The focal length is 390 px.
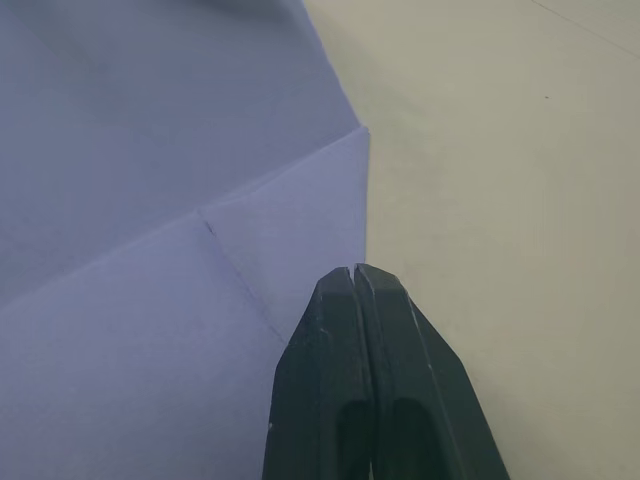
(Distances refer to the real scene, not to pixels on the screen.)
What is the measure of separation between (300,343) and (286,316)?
0.027 m

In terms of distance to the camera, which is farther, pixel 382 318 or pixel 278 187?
pixel 278 187

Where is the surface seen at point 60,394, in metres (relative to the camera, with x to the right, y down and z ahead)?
(-0.057, 0.035, 0.085)

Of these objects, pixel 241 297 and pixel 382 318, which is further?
pixel 241 297

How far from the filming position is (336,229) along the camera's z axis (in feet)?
0.382

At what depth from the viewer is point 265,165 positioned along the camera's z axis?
125 mm

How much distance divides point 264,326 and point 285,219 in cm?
3.3

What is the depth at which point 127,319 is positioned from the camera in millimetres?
95

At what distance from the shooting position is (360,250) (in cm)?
11.5

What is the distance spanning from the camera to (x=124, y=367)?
3.51 inches

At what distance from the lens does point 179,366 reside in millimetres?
90

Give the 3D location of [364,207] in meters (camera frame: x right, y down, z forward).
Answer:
(0.014, -0.009, 0.125)

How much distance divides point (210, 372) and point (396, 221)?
0.071 metres

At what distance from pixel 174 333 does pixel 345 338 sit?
49mm

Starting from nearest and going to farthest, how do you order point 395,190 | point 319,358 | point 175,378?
point 319,358 → point 175,378 → point 395,190

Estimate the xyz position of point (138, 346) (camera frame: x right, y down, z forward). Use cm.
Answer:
(-4.3, 2.6, 9.2)

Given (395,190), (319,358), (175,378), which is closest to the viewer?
(319,358)

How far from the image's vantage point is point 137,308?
97 mm

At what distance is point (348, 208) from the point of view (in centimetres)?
12.3

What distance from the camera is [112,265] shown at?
10.2 cm

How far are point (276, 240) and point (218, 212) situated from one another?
0.019m

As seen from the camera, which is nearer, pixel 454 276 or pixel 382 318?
pixel 382 318
